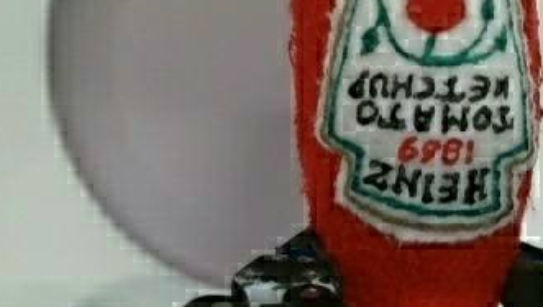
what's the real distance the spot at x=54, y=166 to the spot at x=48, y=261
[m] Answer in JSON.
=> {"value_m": 0.048}
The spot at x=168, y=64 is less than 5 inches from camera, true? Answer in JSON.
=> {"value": false}
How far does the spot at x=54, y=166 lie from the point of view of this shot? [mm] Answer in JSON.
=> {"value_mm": 269}
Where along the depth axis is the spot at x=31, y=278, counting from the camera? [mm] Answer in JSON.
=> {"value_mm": 267}
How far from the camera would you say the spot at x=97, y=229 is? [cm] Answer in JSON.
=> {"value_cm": 26.7}
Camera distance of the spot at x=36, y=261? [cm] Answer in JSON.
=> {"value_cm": 26.7}
